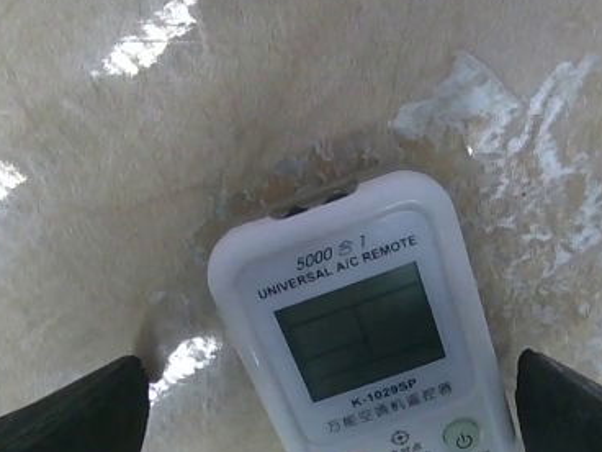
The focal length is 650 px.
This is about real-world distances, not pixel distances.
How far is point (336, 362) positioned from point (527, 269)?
0.054 meters

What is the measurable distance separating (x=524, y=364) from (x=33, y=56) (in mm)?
119

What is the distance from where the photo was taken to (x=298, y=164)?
14.0 cm

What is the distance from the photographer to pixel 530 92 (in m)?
0.137

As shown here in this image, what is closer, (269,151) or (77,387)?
(77,387)

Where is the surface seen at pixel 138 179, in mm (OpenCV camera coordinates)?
(-34, -10, 139)

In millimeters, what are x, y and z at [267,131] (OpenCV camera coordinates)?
(-7, -19, 138)

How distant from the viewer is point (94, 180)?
13.9 centimetres

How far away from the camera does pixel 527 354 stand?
136 millimetres

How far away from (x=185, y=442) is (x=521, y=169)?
105mm

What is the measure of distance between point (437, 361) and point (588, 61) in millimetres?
71

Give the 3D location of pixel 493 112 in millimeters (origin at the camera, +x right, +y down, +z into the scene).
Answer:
(41, -24, 138)

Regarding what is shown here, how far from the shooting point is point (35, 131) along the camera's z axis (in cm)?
13.5

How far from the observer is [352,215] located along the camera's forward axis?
120 millimetres

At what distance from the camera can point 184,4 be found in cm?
12.9

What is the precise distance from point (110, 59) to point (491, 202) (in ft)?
0.282

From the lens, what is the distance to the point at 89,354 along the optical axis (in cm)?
15.2

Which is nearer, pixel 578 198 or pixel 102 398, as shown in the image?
pixel 102 398

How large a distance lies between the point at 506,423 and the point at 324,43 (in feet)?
0.292

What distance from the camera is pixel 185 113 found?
0.445ft

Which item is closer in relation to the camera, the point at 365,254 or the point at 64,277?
the point at 365,254
